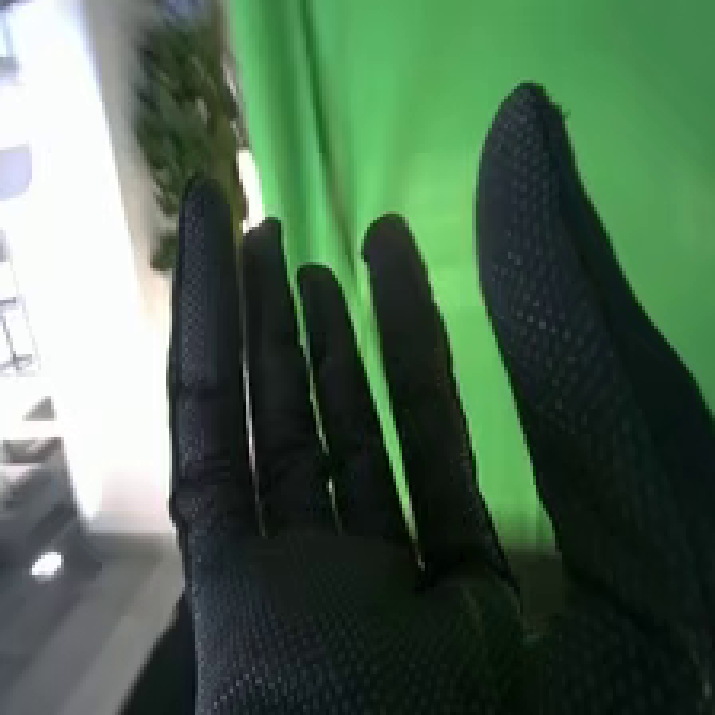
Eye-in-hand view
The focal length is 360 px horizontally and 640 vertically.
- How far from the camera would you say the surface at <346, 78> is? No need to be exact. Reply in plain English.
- The distance from the camera to the surface at <346, 78> is 1.15 metres.
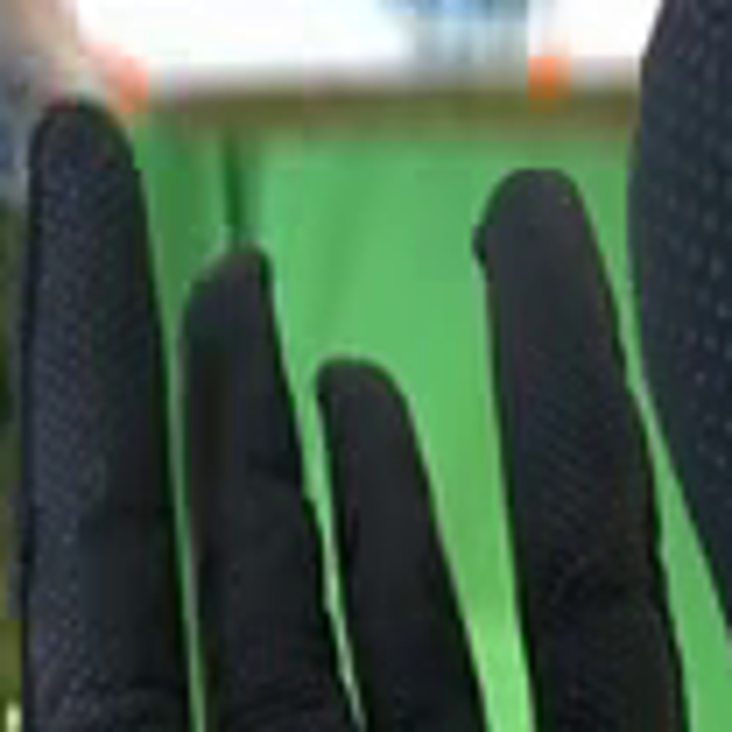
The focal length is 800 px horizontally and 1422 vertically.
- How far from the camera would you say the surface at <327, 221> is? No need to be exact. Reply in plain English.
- The distance from the camera to the surface at <327, 221> is 1.22 metres.
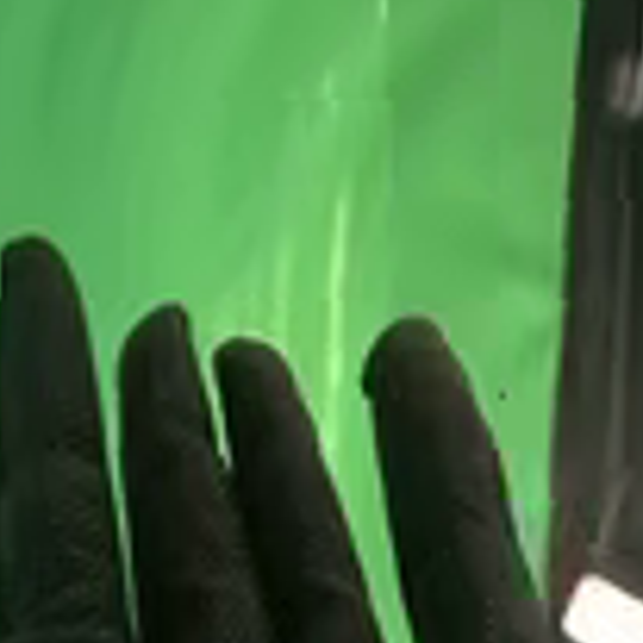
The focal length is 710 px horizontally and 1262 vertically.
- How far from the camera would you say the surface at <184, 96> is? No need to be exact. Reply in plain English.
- The distance from the camera to the surface at <184, 96> is 1.33 metres.
